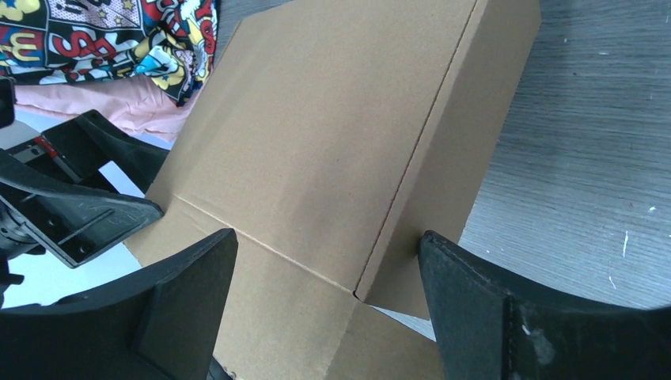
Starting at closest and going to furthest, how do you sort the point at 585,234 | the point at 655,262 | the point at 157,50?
1. the point at 655,262
2. the point at 585,234
3. the point at 157,50

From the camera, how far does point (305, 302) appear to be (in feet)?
0.460

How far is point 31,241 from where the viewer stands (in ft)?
1.001

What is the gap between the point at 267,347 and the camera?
0.475 feet

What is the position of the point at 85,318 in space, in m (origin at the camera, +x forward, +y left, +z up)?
(0.059, 0.043, -0.022)

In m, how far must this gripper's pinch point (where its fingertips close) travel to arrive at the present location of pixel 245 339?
0.060

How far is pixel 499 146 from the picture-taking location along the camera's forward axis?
243 mm

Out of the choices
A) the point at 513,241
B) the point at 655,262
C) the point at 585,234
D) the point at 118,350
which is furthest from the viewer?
the point at 513,241

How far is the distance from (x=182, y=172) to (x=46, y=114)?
1.868 ft

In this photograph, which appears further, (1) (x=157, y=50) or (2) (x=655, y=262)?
(1) (x=157, y=50)

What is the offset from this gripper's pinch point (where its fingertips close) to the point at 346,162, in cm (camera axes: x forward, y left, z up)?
(0.1, -1.0, 3.2)

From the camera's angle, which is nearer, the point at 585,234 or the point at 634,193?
the point at 634,193

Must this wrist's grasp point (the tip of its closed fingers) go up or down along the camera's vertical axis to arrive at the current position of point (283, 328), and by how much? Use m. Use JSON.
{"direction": "down", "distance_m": 0.038}

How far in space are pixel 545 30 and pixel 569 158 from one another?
8.0cm

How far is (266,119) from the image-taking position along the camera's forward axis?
0.201 metres

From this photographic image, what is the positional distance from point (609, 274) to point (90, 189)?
36.4 centimetres

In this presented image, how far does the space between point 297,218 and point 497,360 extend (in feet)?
0.328

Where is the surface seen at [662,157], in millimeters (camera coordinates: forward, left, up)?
(181, -177, 20)

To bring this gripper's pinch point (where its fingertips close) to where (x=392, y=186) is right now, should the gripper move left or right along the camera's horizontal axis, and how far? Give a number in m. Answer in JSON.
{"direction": "right", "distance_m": 0.027}

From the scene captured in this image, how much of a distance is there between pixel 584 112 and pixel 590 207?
0.058 m

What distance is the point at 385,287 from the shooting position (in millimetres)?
131

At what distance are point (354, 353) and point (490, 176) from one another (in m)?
0.184

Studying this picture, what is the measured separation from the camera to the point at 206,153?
238mm

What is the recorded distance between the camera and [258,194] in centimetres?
18.2

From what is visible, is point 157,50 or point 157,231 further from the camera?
point 157,50

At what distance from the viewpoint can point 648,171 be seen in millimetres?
186

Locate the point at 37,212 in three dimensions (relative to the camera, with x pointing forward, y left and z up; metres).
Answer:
(0.255, 0.221, -0.014)
